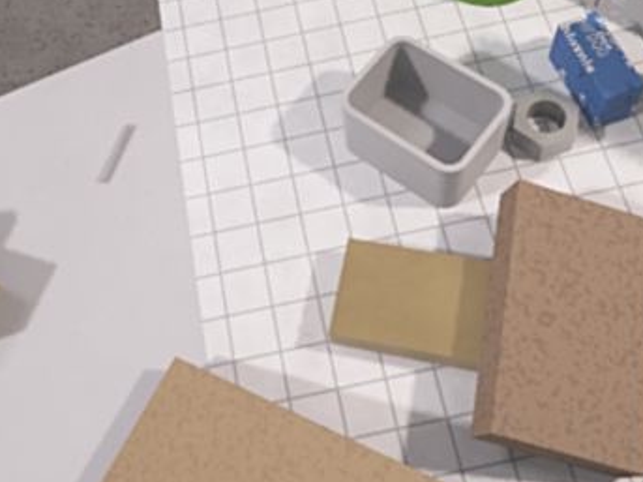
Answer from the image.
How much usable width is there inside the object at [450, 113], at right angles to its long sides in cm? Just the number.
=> 6
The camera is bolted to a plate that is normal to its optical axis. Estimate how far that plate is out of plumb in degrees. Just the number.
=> 67
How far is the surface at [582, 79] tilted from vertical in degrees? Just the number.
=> 1
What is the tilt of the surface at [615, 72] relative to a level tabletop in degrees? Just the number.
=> 0
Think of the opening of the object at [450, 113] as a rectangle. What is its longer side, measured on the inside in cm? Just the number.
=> 8
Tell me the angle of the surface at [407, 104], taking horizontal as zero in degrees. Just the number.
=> 0
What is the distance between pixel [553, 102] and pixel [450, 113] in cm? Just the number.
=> 7
